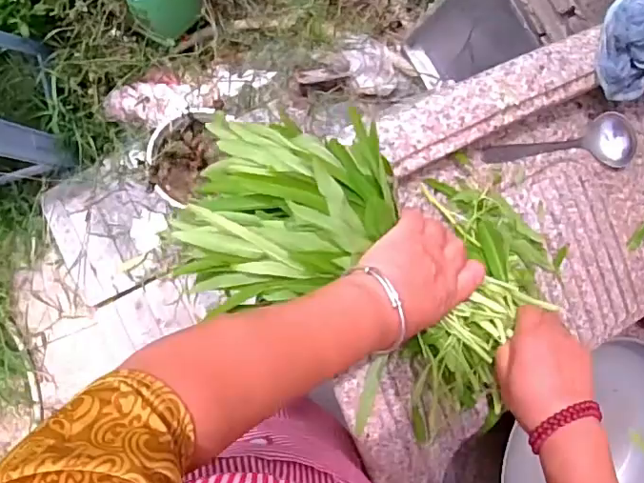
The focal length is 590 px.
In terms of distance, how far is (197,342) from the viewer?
1.015 ft

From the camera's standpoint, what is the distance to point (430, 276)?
0.452 meters

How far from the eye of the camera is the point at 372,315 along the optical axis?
1.341 ft

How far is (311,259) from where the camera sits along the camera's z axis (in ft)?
1.505

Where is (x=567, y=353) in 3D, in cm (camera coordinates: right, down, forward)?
(21.0, 7.9, 45.3)

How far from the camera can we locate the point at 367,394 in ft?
1.687

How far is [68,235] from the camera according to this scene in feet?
4.039

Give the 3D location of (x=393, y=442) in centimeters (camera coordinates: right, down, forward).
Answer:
(7.2, 17.9, 51.6)

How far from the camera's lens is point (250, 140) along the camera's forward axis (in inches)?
19.32

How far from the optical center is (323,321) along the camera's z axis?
1.231 feet

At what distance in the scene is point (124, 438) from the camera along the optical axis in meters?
0.234
